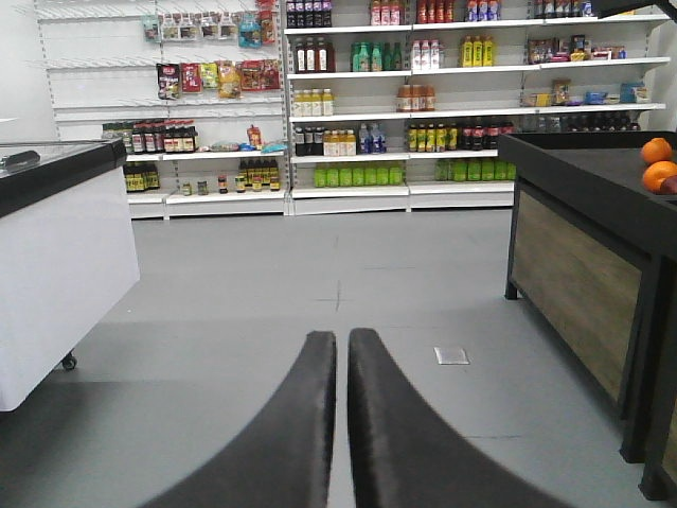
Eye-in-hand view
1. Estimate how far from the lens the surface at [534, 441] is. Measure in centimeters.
154.1
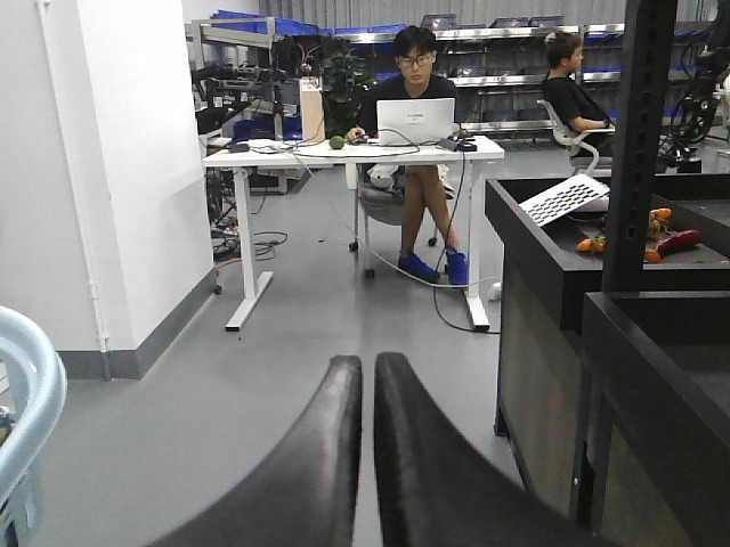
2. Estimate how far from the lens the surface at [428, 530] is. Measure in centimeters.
6.0
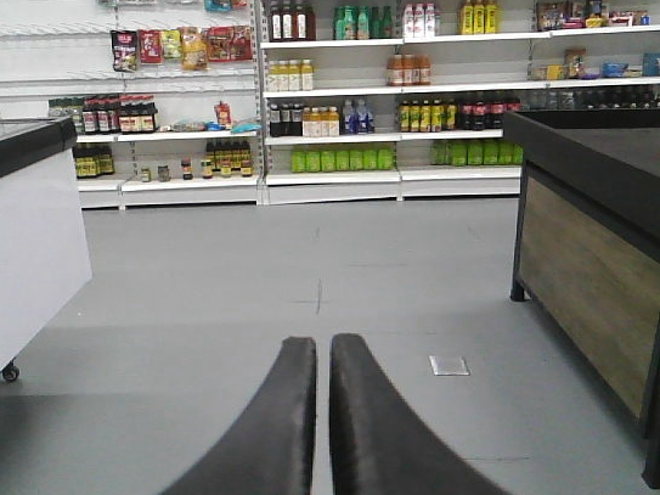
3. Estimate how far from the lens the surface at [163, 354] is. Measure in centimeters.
210.6
